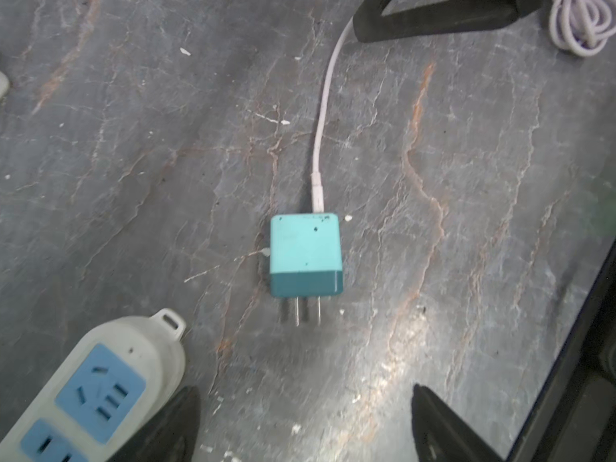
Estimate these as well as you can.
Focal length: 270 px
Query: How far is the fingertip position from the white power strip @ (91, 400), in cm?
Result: 11.7 cm
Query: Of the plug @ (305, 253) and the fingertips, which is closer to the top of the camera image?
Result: the plug @ (305, 253)
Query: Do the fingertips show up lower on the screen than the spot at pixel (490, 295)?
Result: yes
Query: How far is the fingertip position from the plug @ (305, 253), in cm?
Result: 7.3 cm
